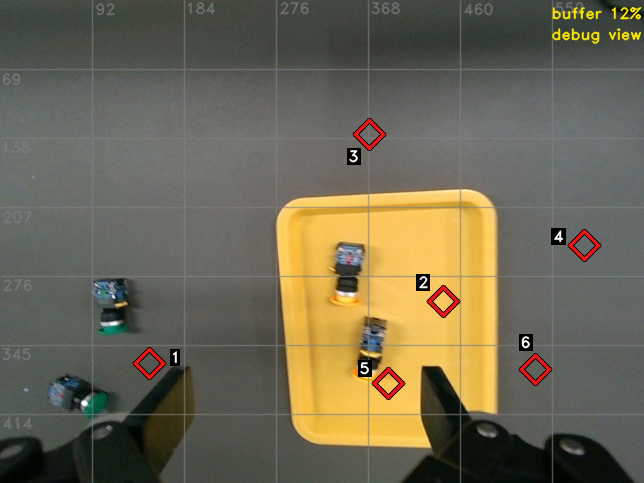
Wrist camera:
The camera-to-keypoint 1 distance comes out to 58.8 centimeters.
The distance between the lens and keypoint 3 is 49.3 centimeters.
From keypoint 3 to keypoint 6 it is 37.4 centimeters.
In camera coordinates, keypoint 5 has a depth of 53.6 centimeters.
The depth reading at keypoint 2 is 50.9 centimeters.
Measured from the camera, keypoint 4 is 47.5 centimeters away.
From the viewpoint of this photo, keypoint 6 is 50.6 centimeters away.
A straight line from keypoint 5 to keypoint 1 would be 35.9 centimeters long.
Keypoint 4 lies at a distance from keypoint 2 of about 18.4 centimeters.
